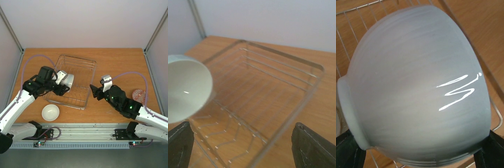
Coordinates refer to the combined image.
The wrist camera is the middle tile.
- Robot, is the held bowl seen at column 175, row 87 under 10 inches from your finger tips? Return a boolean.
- true
